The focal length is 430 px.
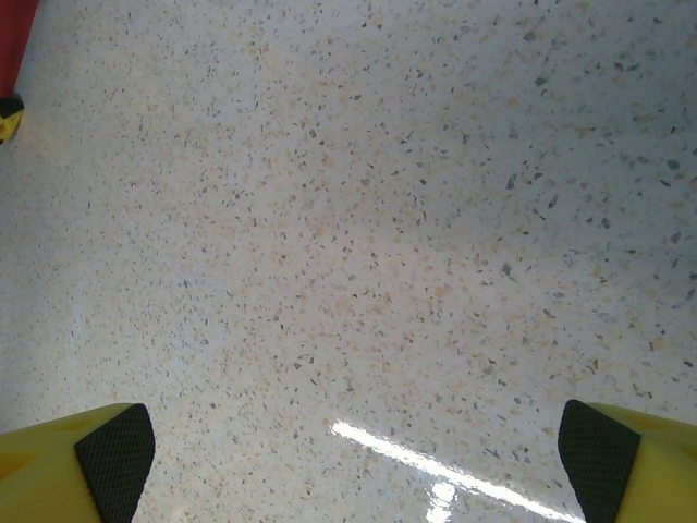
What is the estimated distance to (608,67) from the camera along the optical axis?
13.8 centimetres

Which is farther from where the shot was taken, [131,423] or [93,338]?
[93,338]

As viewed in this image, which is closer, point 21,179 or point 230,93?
point 230,93

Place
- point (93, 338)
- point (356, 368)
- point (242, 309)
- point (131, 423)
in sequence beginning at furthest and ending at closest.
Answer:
1. point (93, 338)
2. point (242, 309)
3. point (356, 368)
4. point (131, 423)

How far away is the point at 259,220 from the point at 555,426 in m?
0.164

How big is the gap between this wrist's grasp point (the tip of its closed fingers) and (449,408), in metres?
0.086

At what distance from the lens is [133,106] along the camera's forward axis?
296 millimetres

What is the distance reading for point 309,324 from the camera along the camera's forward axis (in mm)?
206

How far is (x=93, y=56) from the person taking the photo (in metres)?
0.327

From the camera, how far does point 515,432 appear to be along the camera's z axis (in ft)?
0.504

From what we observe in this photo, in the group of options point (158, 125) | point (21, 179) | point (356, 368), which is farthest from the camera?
point (21, 179)

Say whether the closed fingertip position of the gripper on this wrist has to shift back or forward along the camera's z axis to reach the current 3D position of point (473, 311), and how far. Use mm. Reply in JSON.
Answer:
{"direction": "forward", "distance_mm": 69}

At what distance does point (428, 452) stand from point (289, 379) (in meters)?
0.077

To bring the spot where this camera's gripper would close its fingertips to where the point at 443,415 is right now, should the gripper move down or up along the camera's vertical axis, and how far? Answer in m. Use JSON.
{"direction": "down", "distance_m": 0.025}

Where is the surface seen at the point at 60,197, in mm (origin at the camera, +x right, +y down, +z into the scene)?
(-244, -58, 356)

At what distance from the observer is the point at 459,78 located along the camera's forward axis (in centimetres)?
16.6

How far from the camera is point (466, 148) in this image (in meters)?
0.164

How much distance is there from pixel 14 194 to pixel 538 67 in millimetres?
473

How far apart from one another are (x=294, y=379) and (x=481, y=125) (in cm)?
14.3

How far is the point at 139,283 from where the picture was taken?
28.8cm

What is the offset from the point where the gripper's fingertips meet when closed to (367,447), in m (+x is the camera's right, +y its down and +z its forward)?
(0.006, 0.046, 0.095)

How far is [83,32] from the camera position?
0.337m

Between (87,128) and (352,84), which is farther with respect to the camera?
(87,128)

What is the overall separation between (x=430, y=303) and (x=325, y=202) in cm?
7.0

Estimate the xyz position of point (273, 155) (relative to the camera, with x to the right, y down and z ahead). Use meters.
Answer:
(-0.039, -0.057, 0.220)

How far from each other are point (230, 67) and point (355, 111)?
95mm

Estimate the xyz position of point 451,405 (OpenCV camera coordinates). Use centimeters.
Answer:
(4.0, 5.5, 16.7)
